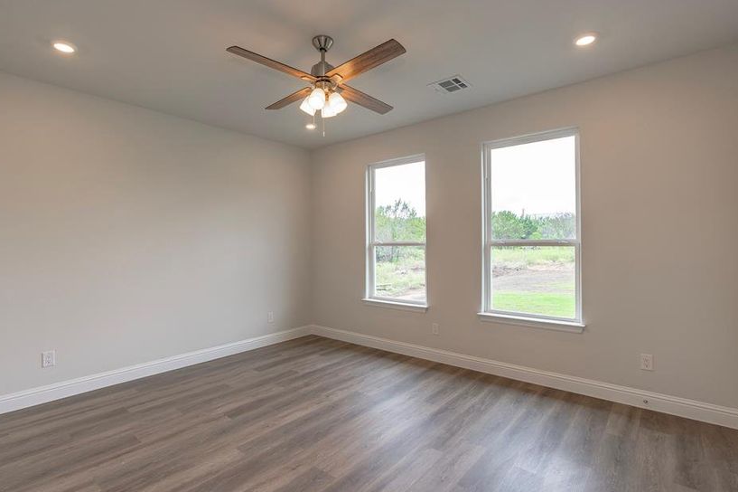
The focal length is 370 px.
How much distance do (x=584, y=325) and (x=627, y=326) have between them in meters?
0.30

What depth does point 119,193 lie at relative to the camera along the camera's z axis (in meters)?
3.57

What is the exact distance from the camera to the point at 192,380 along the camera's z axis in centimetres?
364

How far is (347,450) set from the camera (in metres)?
2.40

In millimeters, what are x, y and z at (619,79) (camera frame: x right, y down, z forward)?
(2094, -1399, 3140)

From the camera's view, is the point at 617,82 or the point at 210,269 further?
the point at 210,269

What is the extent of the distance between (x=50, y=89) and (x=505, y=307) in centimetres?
474

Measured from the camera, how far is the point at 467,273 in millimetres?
4028

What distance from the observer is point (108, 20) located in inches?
89.2

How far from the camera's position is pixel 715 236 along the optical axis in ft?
9.20

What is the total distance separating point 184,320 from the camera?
4.07 meters

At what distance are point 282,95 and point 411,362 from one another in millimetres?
3143

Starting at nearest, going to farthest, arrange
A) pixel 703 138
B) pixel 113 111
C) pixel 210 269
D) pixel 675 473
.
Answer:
pixel 675 473 → pixel 703 138 → pixel 113 111 → pixel 210 269

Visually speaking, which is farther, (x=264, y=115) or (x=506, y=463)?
(x=264, y=115)

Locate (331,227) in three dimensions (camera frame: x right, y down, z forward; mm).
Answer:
(-558, -272, 5333)

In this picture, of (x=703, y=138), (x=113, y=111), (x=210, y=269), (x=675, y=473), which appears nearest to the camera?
(x=675, y=473)

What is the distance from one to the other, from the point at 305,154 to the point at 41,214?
325 cm

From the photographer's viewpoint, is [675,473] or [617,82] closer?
[675,473]

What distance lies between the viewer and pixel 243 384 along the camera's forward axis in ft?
11.5

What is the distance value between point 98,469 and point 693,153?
4644 millimetres

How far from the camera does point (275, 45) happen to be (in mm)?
2598

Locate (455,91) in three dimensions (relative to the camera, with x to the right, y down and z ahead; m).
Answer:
(0.81, -1.46, 3.48)

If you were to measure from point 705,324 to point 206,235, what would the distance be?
186 inches
